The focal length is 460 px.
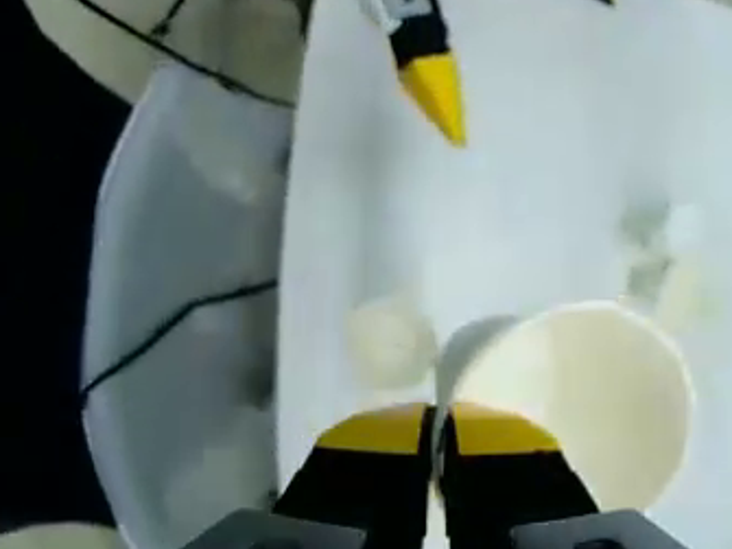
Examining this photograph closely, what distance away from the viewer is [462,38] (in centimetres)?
46.0

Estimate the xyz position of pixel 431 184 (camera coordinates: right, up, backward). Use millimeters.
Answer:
(65, 88, -449)

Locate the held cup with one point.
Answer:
[584,401]

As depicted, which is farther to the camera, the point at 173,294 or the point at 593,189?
the point at 593,189

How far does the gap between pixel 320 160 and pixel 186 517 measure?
14.73 inches

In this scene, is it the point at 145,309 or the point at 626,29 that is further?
the point at 626,29

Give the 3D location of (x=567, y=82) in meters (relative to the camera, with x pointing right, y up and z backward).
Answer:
(0.226, 0.215, -0.455)

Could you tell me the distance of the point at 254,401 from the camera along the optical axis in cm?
47.2

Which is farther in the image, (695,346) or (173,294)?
(695,346)

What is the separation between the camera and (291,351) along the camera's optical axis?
44.2cm

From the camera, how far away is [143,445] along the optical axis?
34.0 cm

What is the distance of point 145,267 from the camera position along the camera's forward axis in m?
0.340

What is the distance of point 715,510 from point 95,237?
0.732 m

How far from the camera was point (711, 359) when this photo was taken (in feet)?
1.413

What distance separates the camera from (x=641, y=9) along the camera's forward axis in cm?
46.1

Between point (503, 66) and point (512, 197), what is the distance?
0.152 metres

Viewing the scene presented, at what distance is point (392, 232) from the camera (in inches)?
17.60

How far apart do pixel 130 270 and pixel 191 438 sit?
16.9cm
